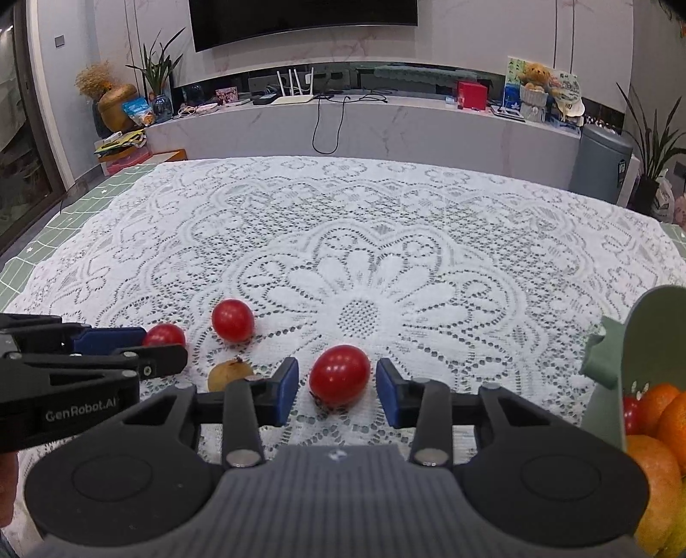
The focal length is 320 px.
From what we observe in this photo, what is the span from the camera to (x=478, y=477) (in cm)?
4.7

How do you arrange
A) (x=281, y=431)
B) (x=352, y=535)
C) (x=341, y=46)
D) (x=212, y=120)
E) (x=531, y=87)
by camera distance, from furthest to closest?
(x=212, y=120) → (x=341, y=46) → (x=531, y=87) → (x=281, y=431) → (x=352, y=535)

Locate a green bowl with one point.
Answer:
(643, 344)

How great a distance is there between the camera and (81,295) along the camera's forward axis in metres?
0.260

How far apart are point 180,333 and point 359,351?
119mm

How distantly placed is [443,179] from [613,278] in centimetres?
24.4

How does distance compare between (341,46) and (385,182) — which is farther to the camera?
(341,46)

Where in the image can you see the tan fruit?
(230, 374)

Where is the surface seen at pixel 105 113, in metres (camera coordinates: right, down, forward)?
(-1.601, -1.212, 1.528)

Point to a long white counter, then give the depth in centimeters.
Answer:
[386, 125], 131.4 centimeters

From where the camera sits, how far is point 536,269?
0.815 ft

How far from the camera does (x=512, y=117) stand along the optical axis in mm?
1146

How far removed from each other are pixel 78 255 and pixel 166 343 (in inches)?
10.73

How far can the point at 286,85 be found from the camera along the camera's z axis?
1463mm

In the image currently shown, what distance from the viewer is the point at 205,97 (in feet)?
5.614

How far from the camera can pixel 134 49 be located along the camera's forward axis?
1396mm

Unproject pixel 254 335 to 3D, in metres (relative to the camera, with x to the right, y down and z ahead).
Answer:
(-0.058, 0.031, 0.215)

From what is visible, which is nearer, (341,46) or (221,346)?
(221,346)

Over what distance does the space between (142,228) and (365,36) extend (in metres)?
1.522

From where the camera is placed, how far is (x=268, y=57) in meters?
1.407
